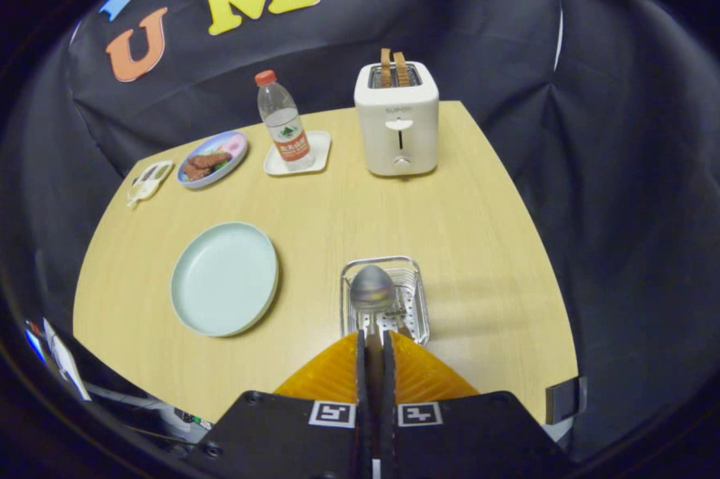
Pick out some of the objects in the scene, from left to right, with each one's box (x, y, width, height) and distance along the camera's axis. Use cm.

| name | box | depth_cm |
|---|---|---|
| light green plate | [171, 222, 108, 115] | 34.2 |
| plastic water bottle | [255, 70, 59, 101] | 36.4 |
| white plastic object | [263, 131, 69, 45] | 53.4 |
| white toaster | [354, 61, 85, 115] | 33.5 |

